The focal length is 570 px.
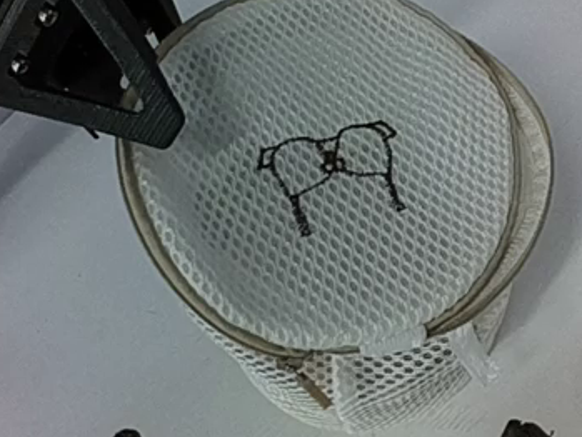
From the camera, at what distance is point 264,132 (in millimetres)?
225

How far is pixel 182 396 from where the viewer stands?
0.35m

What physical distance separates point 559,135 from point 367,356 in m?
0.22

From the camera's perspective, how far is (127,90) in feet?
0.66

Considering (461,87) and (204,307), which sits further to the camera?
(461,87)

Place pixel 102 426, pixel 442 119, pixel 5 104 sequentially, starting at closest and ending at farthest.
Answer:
pixel 5 104 < pixel 442 119 < pixel 102 426

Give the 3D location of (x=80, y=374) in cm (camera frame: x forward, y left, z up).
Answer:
(38.7, 15.2, -11.4)

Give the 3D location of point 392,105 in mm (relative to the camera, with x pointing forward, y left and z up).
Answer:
(226, -41, 45)

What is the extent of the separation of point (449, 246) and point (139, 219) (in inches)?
4.52

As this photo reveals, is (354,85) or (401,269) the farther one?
(354,85)

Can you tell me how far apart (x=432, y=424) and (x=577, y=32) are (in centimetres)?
29.1

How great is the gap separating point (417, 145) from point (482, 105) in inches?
1.31

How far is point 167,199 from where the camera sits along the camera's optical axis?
0.687 feet

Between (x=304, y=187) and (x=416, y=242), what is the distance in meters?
0.05

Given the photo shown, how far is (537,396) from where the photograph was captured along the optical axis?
270 millimetres

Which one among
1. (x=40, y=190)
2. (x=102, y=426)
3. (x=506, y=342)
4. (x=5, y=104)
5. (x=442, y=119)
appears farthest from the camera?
(x=40, y=190)

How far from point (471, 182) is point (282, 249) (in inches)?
3.03

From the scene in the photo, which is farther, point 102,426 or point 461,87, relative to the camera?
point 102,426

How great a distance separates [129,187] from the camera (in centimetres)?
20.8

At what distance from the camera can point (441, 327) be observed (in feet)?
0.66

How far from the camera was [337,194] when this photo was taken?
8.54 inches

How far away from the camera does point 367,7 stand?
0.778 ft

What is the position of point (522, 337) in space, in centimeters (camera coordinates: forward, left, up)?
(28.8, -12.4, -6.6)
